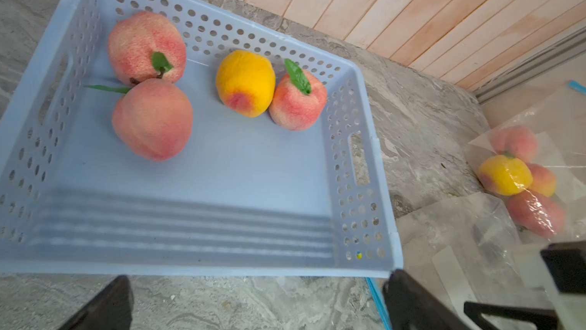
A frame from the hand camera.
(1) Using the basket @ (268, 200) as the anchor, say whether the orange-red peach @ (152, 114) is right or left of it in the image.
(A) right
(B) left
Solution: (B) left
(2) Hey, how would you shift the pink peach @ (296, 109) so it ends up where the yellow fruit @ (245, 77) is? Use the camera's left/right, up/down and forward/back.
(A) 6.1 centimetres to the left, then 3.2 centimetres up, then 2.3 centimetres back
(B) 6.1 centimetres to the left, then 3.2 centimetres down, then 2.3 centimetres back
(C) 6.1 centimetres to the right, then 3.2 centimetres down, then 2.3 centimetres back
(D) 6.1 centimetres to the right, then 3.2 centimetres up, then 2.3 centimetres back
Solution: (A) 6.1 centimetres to the left, then 3.2 centimetres up, then 2.3 centimetres back
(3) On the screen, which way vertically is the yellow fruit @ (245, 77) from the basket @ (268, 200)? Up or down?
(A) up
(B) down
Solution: (A) up
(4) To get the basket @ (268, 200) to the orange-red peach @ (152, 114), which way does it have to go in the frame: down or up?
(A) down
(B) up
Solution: (B) up
